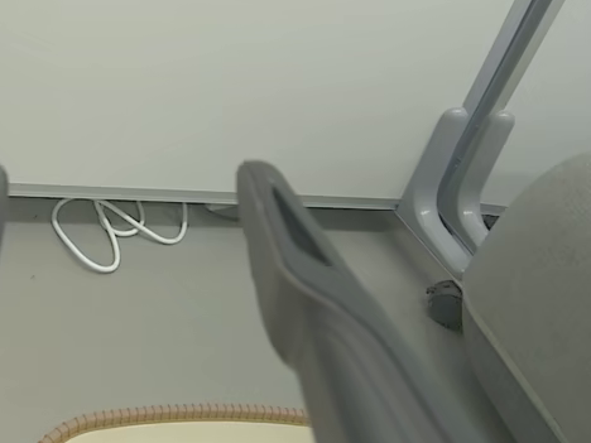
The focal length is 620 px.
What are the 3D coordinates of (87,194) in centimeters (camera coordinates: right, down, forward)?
(-27.0, -3.2, 78.7)

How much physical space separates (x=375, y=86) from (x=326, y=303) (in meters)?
0.801

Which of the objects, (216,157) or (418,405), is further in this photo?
(216,157)

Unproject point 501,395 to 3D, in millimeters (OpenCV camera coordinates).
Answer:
(209, 179, 742)

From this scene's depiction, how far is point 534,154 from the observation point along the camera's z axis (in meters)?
1.039

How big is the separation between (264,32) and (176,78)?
0.120 m

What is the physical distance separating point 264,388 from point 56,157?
371mm

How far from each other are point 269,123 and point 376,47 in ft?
0.538

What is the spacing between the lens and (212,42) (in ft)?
2.351

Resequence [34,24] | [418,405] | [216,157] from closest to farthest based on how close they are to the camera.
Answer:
[418,405] < [34,24] < [216,157]

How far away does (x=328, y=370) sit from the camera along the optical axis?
72mm

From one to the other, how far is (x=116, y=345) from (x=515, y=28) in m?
0.649

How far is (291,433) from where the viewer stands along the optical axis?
52.8cm

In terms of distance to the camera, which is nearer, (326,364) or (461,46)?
(326,364)

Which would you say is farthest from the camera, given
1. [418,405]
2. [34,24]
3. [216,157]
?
[216,157]

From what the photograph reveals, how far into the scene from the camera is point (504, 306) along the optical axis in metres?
0.725

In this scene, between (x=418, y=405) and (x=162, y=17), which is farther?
(x=162, y=17)

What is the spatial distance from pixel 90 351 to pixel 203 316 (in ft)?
0.515

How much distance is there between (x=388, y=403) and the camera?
0.067m

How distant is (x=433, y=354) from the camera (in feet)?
2.844

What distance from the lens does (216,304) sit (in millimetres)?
813

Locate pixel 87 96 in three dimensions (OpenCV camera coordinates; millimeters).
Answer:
(-244, -148, 702)

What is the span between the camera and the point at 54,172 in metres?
0.753
